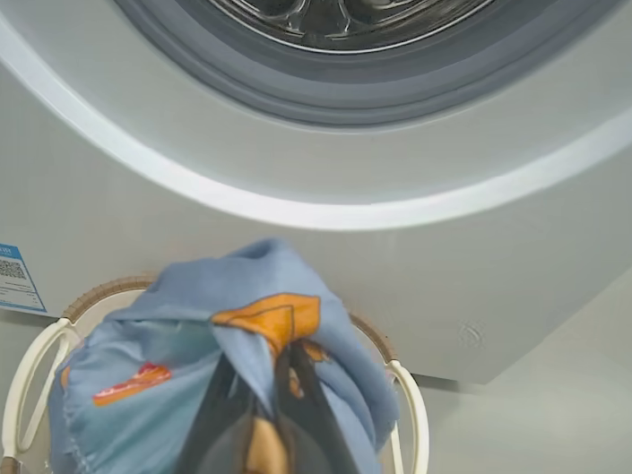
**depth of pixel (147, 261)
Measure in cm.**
Somewhere near 36.3 cm.

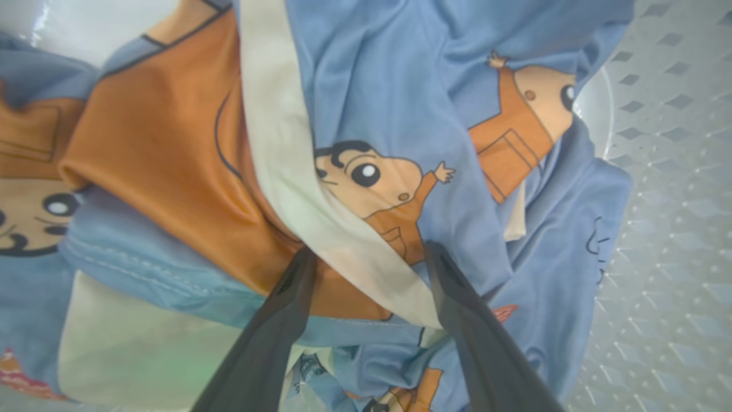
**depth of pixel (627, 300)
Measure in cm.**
Somewhere near 9.5 cm.

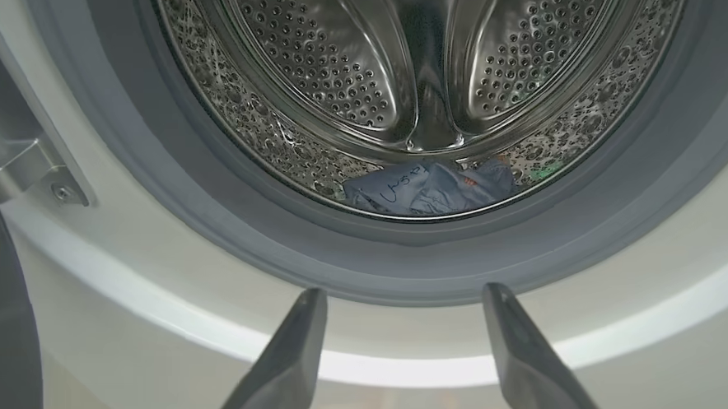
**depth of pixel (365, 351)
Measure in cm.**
Somewhere near 29.4 cm.

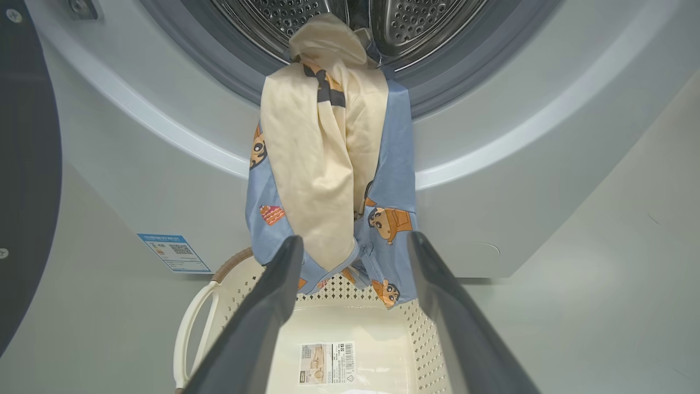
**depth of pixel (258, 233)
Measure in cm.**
Somewhere near 23.7 cm.

